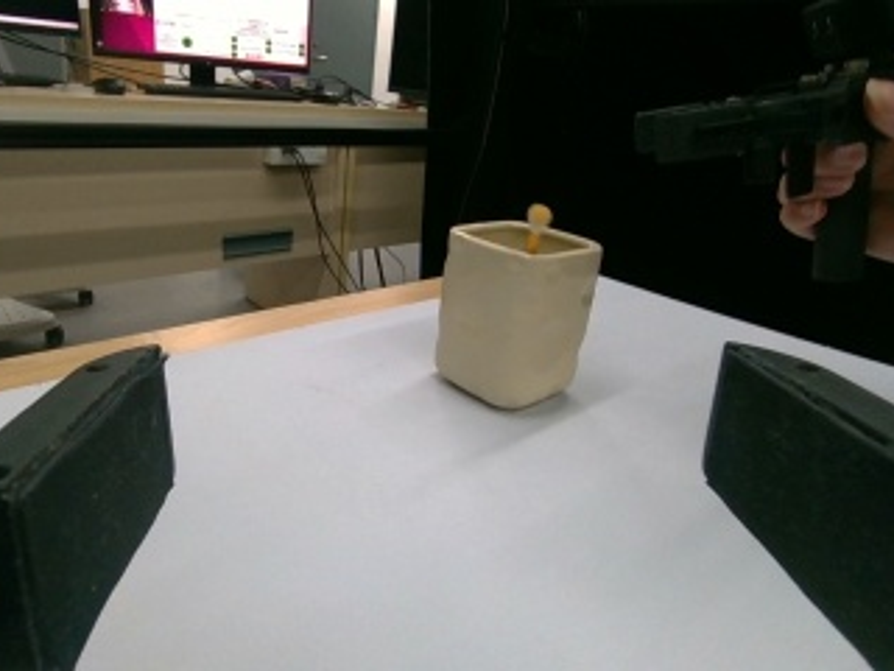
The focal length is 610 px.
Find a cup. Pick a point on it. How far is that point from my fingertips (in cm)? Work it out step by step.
Where the fingertips would meet: at (424, 376), depth ≈ 11.4 cm
Cup: at (518, 294), depth ≈ 36.5 cm
Ahead = object depth − fingertip depth = 36.5 − 11.4 = 25.1 cm
Right of the fingertips ≈ 7.8 cm
Down from the fingertips ≈ -3.2 cm
Total distance = √(ahead² + right² + down²) = √(25.1² + 7.8² + (-3.2)²) = 26.5 cm
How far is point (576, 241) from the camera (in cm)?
40.6
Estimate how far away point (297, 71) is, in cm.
188.7
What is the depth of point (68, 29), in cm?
150.7
